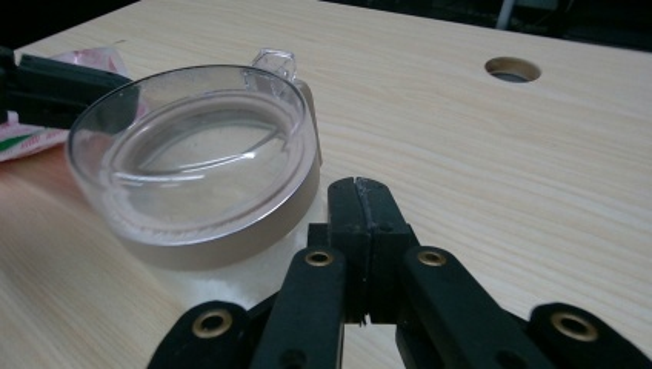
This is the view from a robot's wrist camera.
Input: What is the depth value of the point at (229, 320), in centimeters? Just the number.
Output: 5.9
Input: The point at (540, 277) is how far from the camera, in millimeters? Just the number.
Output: 175
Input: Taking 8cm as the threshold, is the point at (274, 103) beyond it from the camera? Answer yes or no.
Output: yes
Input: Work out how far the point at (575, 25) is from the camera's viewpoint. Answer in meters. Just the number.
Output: 0.841
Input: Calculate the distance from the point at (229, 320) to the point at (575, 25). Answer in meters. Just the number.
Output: 1.107
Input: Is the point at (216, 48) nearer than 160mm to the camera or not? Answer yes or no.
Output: no
